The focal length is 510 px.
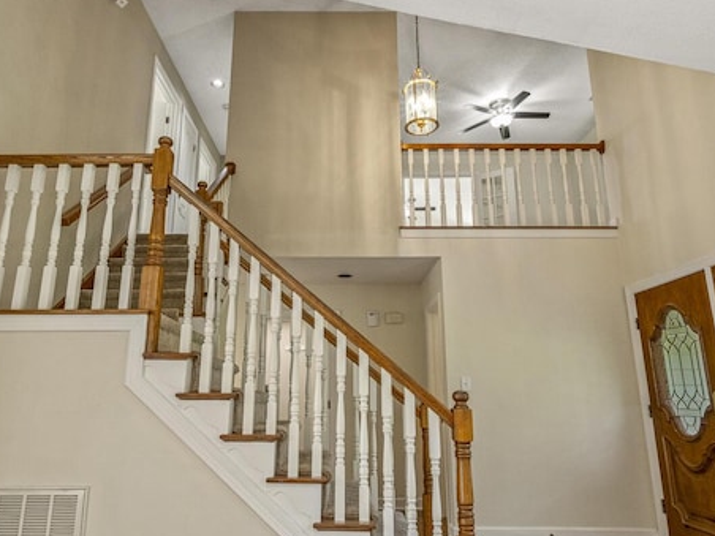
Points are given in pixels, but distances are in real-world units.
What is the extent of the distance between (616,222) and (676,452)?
78.8 inches

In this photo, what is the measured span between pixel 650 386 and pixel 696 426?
2.03 feet

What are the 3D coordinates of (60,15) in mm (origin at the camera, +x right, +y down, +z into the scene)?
(-2162, -1842, 3592)

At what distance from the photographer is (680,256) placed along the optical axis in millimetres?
3902

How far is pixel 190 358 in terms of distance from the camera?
247 cm

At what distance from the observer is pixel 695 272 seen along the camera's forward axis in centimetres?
375

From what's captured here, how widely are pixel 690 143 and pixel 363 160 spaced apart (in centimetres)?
270

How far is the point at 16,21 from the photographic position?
3083mm

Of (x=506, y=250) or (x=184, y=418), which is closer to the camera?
(x=184, y=418)

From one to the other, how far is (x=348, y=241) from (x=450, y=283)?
3.38 ft

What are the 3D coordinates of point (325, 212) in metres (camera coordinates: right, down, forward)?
(-0.33, -0.54, 4.97)

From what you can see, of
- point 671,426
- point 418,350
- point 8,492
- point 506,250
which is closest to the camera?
point 8,492

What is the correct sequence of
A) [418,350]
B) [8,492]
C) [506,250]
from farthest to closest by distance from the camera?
1. [418,350]
2. [506,250]
3. [8,492]

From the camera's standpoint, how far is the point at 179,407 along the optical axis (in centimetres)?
241

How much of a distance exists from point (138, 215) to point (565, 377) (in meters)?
3.72

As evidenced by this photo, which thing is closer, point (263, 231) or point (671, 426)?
point (671, 426)

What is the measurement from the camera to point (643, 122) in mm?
4389

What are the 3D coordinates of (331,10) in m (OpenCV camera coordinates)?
(-0.29, -2.82, 5.53)

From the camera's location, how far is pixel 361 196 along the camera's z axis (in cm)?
499

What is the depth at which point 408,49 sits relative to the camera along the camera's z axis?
6048 mm

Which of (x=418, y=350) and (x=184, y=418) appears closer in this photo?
(x=184, y=418)

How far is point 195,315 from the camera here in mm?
3552

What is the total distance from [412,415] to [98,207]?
333cm
